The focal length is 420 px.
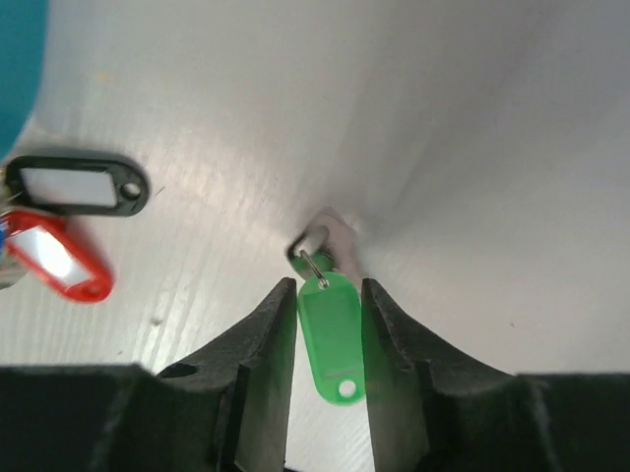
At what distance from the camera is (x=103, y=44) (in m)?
0.134

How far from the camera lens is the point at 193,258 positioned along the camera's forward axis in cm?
17.0

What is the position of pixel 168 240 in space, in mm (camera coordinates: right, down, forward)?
(-57, 2, 167)

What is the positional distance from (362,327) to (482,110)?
8.0 centimetres

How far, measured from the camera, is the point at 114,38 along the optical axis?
133 millimetres

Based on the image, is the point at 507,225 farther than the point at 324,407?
No

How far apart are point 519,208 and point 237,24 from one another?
114mm

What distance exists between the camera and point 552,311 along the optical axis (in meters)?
0.172

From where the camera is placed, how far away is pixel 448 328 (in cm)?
18.1

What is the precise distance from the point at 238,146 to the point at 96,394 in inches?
4.80

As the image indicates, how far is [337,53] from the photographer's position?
5.13 inches

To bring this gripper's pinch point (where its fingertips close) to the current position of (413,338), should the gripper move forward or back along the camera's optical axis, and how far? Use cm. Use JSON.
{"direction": "back", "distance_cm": 6.0}

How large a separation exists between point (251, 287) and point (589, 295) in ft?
0.455

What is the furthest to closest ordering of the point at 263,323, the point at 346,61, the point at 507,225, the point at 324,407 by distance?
the point at 324,407 > the point at 507,225 > the point at 346,61 > the point at 263,323

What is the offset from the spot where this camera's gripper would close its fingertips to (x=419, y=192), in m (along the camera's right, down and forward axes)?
(0.033, -0.033, 0.001)

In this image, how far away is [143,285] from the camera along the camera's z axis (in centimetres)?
17.9

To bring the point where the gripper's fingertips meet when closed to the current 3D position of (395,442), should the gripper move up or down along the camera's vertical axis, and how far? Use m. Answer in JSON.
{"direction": "down", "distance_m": 0.017}

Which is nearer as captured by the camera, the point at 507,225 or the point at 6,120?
the point at 6,120

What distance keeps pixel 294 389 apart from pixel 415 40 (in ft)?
0.523

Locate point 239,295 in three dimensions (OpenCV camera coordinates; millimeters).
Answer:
(-31, 25, 178)

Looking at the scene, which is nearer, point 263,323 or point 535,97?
point 263,323

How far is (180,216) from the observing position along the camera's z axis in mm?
162

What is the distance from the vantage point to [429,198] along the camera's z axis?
15.1cm

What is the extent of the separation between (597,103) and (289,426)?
0.195 m

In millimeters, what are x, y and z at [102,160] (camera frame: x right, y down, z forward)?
(-74, -26, 151)

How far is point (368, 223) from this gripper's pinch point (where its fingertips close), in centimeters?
2.8

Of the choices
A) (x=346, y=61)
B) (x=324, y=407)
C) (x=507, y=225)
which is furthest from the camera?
(x=324, y=407)
